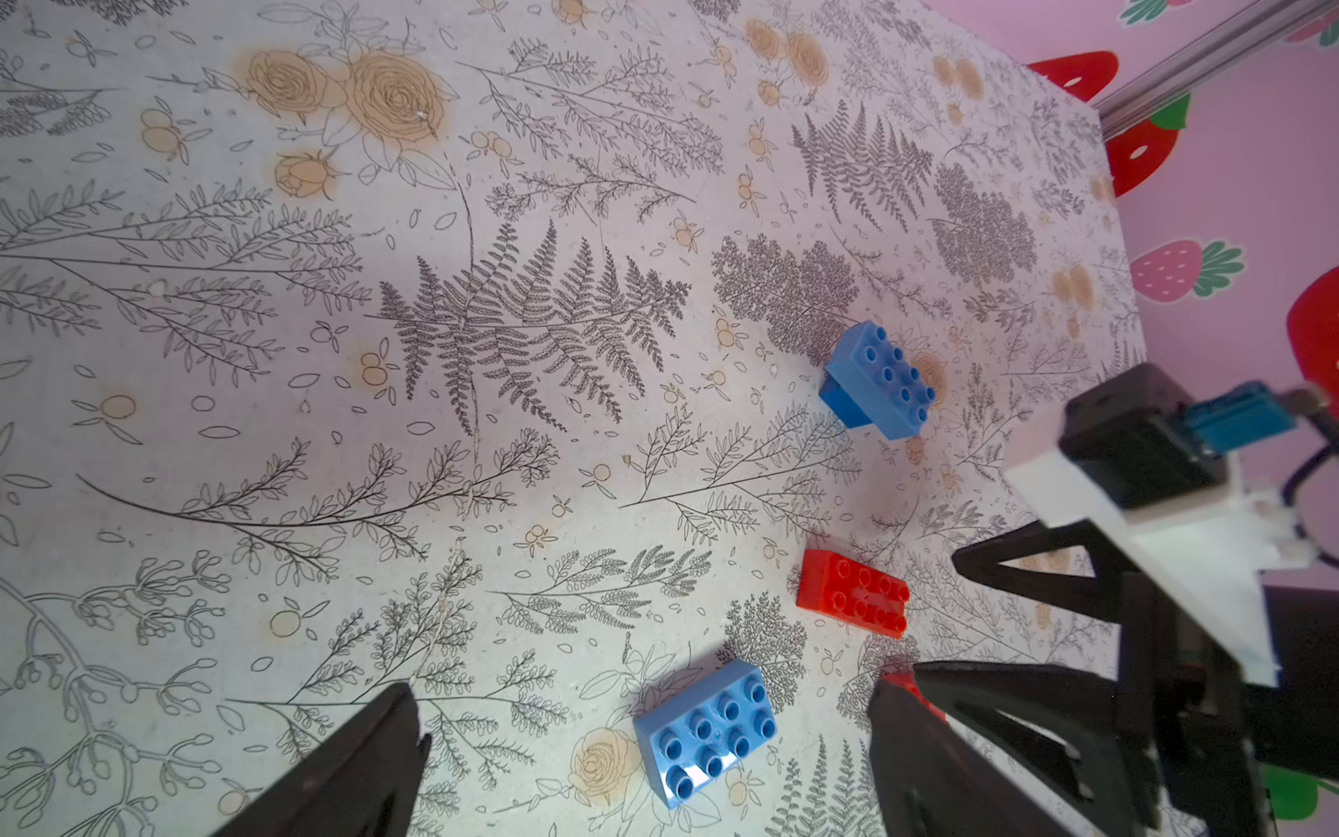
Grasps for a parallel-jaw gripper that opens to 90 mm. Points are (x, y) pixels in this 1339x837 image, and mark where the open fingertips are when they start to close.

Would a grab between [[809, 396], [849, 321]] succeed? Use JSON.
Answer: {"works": true}

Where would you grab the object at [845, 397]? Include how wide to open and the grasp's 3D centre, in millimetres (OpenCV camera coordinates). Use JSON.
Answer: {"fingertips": [[810, 354], [891, 448]], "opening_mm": 80, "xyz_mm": [124, -18, 288]}

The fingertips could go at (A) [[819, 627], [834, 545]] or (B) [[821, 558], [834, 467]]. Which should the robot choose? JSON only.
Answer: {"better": "A", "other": "finger_hits_object"}

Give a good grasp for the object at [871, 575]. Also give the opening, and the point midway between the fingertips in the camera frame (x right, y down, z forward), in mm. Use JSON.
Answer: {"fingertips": [[840, 643], [854, 546]], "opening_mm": 53, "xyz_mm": [116, 88, 277]}

